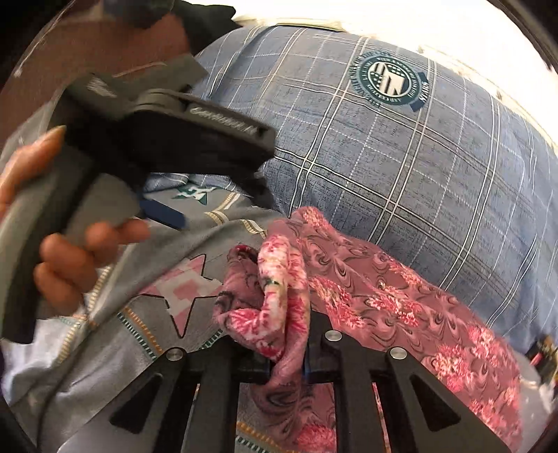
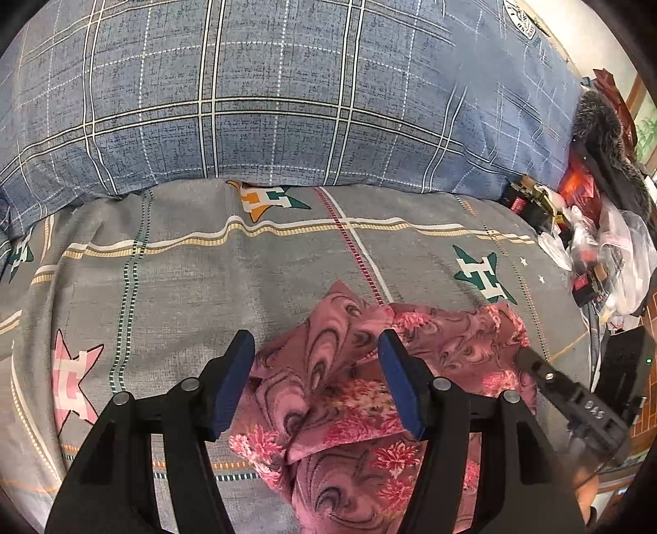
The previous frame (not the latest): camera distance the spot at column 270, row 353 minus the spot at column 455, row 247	-182mm.
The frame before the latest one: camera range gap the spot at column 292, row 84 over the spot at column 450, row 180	60mm.
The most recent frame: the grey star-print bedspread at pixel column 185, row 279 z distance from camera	188mm.
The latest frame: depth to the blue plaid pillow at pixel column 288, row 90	227mm.
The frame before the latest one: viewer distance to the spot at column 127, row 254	177mm.
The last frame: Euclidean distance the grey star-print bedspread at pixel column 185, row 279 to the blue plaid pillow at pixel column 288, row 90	223mm.
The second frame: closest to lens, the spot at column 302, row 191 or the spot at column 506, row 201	The spot at column 302, row 191.
